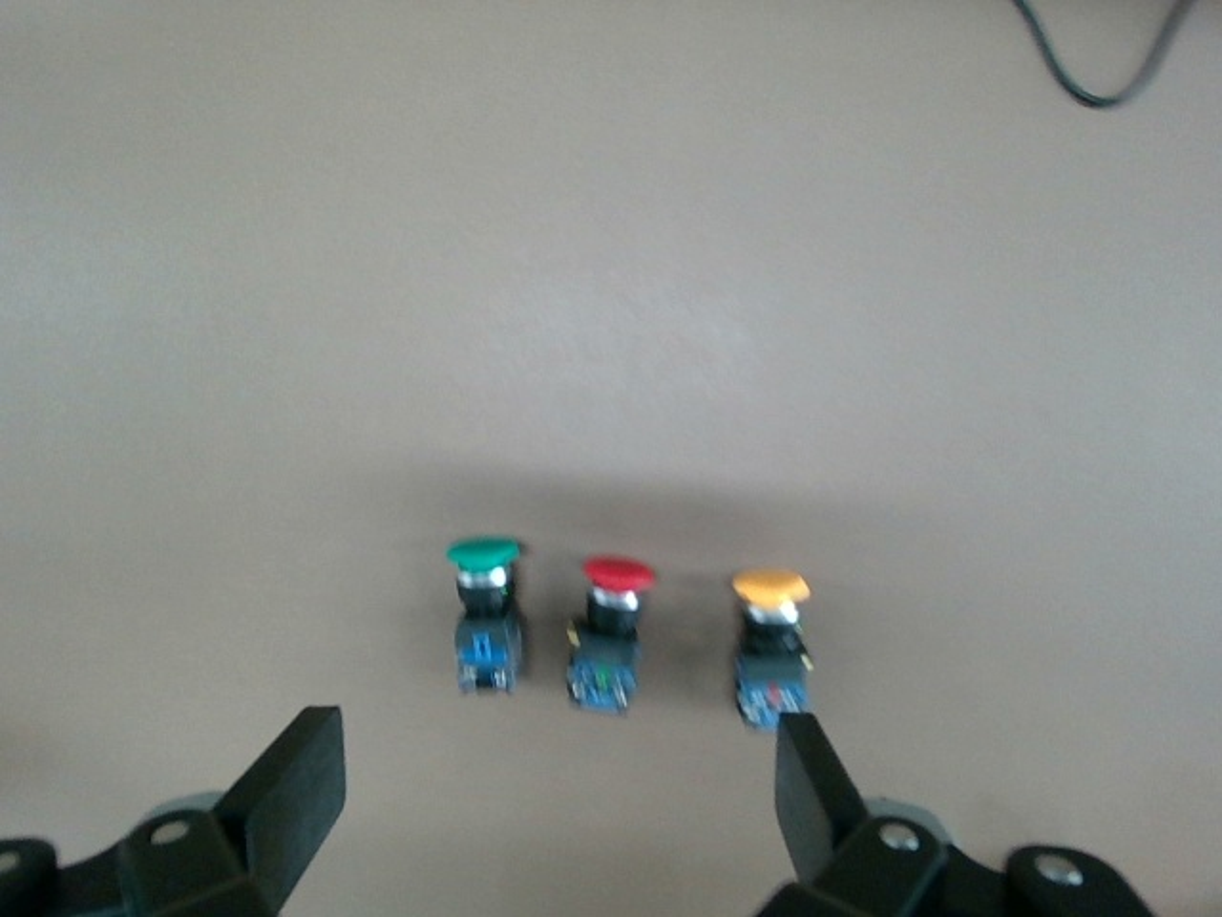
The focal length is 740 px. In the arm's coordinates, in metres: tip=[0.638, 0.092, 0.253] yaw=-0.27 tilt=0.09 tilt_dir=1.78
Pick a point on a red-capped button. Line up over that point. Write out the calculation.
Red-capped button: at (617, 574)
Going straight down, the gripper lands at: (611, 549)
Offset right in the image ≈ 0.004 m
Offset up in the image ≈ -0.009 m
Image right, in the arm's axes = (cos(yaw), sin(yaw)) = (cos(-0.27), sin(-0.27)) = (0.964, -0.267)
Image up, in the arm's axes = (-sin(yaw), cos(yaw)) = (0.267, 0.964)
Move = offset right * image right + offset up * image up = 0.004 * (0.964, -0.267) + (-0.009) * (0.267, 0.964) = (0.001, -0.010) m
New position = tip + move = (0.638, 0.092) + (0.001, -0.010) = (0.639, 0.082) m
Distance to move = sqrt(0.001^2 + (-0.010)^2) = 0.010 m
Lined up before moving (within 0.02 m)? 0.010 < 0.02, so yes
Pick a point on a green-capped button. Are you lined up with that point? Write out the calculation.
Green-capped button: at (478, 554)
Going straight down, the gripper lands at: (611, 549)
Offset right in the image ≈ -0.069 m
Offset up in the image ≈ 0.003 m
Image right, in the arm's axes = (cos(yaw), sin(yaw)) = (cos(-0.27), sin(-0.27)) = (0.964, -0.267)
Image up, in the arm's axes = (-sin(yaw), cos(yaw)) = (0.267, 0.964)
Move = offset right * image right + offset up * image up = -0.069 * (0.964, -0.267) + 0.003 * (0.267, 0.964) = (-0.066, 0.021) m
New position = tip + move = (0.638, 0.092) + (-0.066, 0.021) = (0.572, 0.113) m
Distance to move = sqrt((-0.066)^2 + 0.021^2) = 0.069 m
Lined up (within 0.02 m)? 0.069 >= 0.02, so no
